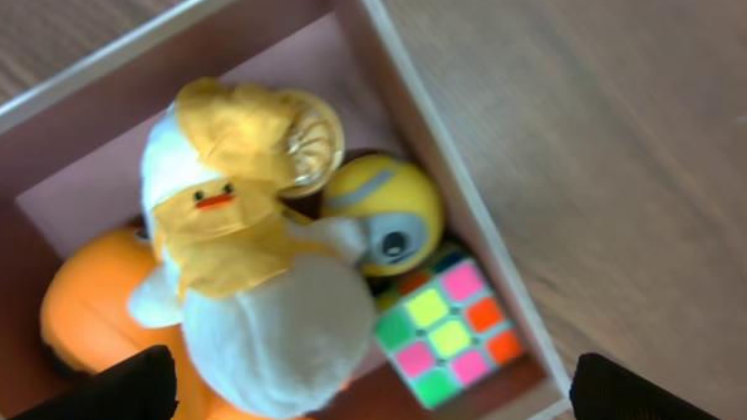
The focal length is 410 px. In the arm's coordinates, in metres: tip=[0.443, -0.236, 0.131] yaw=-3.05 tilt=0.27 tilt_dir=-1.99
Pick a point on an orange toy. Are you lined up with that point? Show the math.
Orange toy: pixel (92, 334)
Where the gripper would land: (351, 271)
Gap right in the picture ≈ -0.104 m
Gap up in the picture ≈ -0.027 m
Picture right, in the arm's axes = (cos(yaw), sin(yaw)) = (cos(-3.05), sin(-3.05)) = (-0.996, -0.091)
Picture up, in the arm's axes = (-sin(yaw), cos(yaw)) = (0.091, -0.996)
Move = gap right * picture right + gap up * picture up = -0.104 * (-0.996, -0.091) + (-0.027) * (0.091, -0.996) = (0.101, 0.036) m
Target = tip + move = (0.443, -0.236) + (0.101, 0.036) = (0.544, -0.200) m
Distance to move = sqrt(0.101^2 + 0.036^2) = 0.107 m
Lined up (within 0.02 m)? 0.107 >= 0.02, so no
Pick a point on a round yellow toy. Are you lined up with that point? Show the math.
Round yellow toy: pixel (379, 191)
Where the gripper would land: (351, 271)
Gap right in the picture ≈ 0.013 m
Gap up in the picture ≈ 0.030 m
Picture right, in the arm's axes = (cos(yaw), sin(yaw)) = (cos(-3.05), sin(-3.05)) = (-0.996, -0.091)
Picture up, in the arm's axes = (-sin(yaw), cos(yaw)) = (0.091, -0.996)
Move = gap right * picture right + gap up * picture up = 0.013 * (-0.996, -0.091) + 0.030 * (0.091, -0.996) = (-0.010, -0.031) m
Target = tip + move = (0.443, -0.236) + (-0.010, -0.031) = (0.433, -0.267) m
Distance to move = sqrt((-0.010)^2 + (-0.031)^2) = 0.033 m
Lined up (within 0.02 m)? 0.033 >= 0.02, so no
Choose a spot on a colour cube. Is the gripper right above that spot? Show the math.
Colour cube: pixel (448, 340)
Where the gripper would land: (351, 271)
Gap right in the picture ≈ 0.045 m
Gap up in the picture ≈ -0.038 m
Picture right, in the arm's axes = (cos(yaw), sin(yaw)) = (cos(-3.05), sin(-3.05)) = (-0.996, -0.091)
Picture up, in the arm's axes = (-sin(yaw), cos(yaw)) = (0.091, -0.996)
Move = gap right * picture right + gap up * picture up = 0.045 * (-0.996, -0.091) + (-0.038) * (0.091, -0.996) = (-0.048, 0.034) m
Target = tip + move = (0.443, -0.236) + (-0.048, 0.034) = (0.395, -0.202) m
Distance to move = sqrt((-0.048)^2 + 0.034^2) = 0.059 m
Lined up (within 0.02 m)? 0.059 >= 0.02, so no
